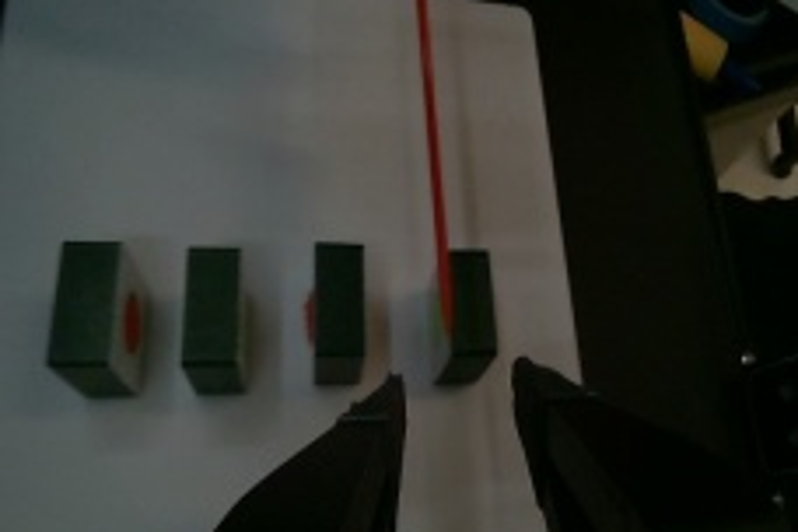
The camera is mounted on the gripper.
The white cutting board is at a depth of 9 inches.
